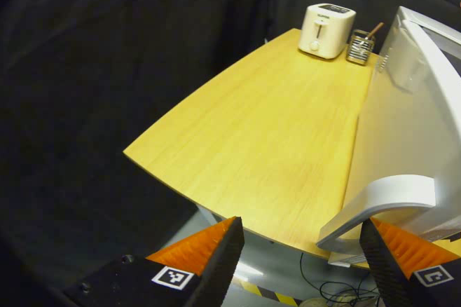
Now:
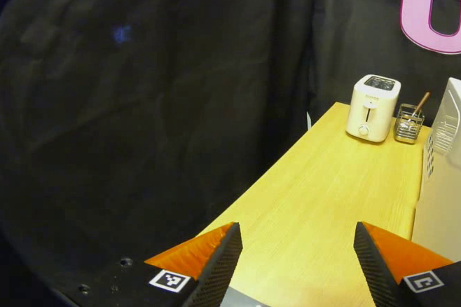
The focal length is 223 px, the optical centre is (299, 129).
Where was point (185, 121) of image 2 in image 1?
[147, 34]
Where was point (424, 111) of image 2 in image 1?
[377, 36]
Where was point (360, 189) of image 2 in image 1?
[303, 94]
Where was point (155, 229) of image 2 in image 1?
[114, 145]
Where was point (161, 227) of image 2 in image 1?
[119, 143]
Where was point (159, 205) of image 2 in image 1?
[117, 118]
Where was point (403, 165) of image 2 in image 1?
[351, 80]
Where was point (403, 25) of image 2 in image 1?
out of view
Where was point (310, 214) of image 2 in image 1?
[253, 108]
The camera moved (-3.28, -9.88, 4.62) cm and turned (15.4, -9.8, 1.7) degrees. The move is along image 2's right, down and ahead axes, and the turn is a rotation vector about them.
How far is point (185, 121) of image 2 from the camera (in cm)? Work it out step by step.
In image 1: (147, 34)
Lens distortion: too large to triangulate
Depth: about 43.7 cm
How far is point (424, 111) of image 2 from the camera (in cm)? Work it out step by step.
In image 1: (377, 36)
Lens distortion: too large to triangulate
Depth: about 71.2 cm
